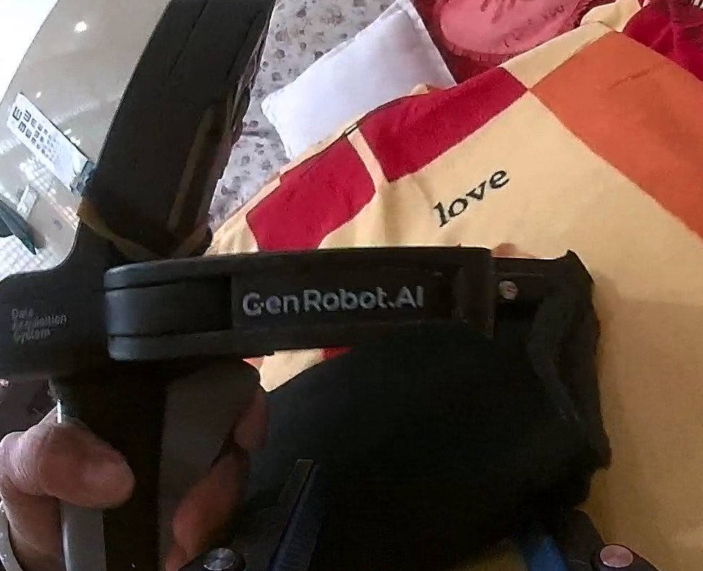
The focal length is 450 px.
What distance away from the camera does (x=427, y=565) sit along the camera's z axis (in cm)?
10.8

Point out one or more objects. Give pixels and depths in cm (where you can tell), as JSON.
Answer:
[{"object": "heart cushion", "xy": [520, 9], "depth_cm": 65.5}, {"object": "pants", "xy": [426, 461]}, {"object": "white pillow", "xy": [354, 69], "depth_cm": 83.2}]

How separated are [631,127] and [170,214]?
0.224 metres

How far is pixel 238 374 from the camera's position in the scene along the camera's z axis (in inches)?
5.07

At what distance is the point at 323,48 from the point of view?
3.071 feet

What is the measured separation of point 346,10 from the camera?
892 mm

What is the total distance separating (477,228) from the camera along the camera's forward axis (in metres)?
0.247

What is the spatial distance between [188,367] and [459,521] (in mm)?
86

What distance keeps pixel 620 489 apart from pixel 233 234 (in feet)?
1.334

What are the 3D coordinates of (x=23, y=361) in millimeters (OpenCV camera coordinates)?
(-79, 14, 84)

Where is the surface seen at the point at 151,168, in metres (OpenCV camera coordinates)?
(-0.049, -0.030, 0.099)

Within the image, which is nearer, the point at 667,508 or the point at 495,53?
the point at 667,508

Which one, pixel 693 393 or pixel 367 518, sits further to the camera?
pixel 367 518

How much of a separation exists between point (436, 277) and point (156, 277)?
58 millimetres

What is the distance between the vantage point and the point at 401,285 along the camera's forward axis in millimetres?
92

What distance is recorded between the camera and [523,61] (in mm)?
291

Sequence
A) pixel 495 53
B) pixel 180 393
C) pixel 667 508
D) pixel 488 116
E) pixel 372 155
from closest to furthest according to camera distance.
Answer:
pixel 667 508 < pixel 180 393 < pixel 488 116 < pixel 372 155 < pixel 495 53

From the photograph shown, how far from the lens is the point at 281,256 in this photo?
89 millimetres
